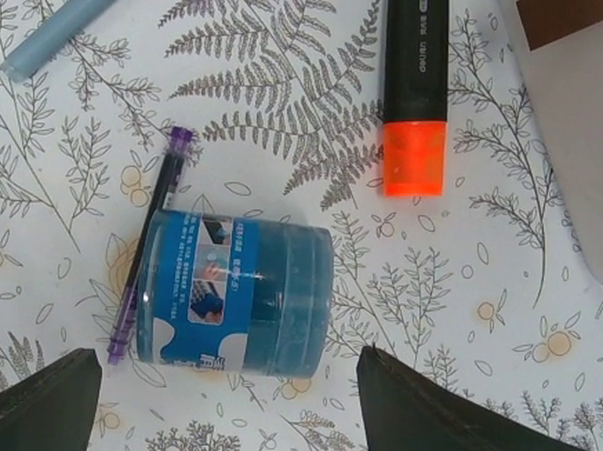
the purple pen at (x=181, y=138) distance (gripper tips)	5.0 in
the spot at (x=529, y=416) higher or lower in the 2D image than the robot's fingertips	lower
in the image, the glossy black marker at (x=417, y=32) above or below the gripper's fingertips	above
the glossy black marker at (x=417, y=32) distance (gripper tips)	6.6 in
